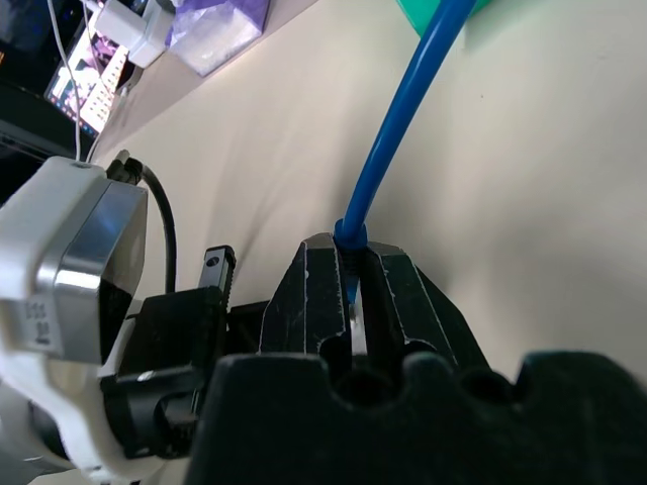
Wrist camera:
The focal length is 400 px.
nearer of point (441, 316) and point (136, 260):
point (441, 316)
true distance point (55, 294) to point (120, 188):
1.4 inches
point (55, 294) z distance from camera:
3.5 inches
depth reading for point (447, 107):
6.7 inches
